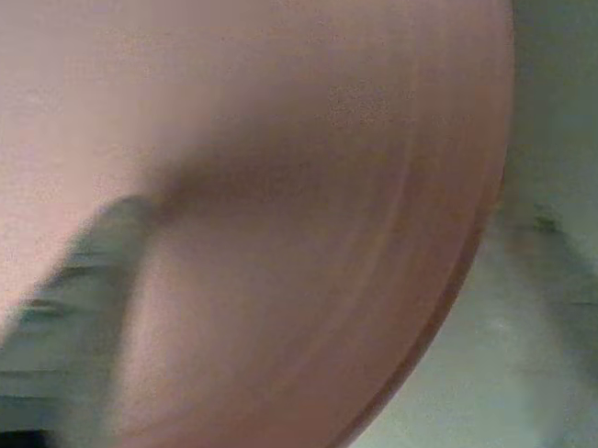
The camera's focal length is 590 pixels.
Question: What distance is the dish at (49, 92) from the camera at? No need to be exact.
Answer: About 0.13 m.

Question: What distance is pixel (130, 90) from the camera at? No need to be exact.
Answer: About 0.13 m.

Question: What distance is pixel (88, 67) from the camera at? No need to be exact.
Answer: About 0.13 m.

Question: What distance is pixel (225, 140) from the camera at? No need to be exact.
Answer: About 0.14 m.

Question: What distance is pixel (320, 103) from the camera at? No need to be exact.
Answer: About 0.14 m.

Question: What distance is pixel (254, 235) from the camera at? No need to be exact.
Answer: About 0.14 m.

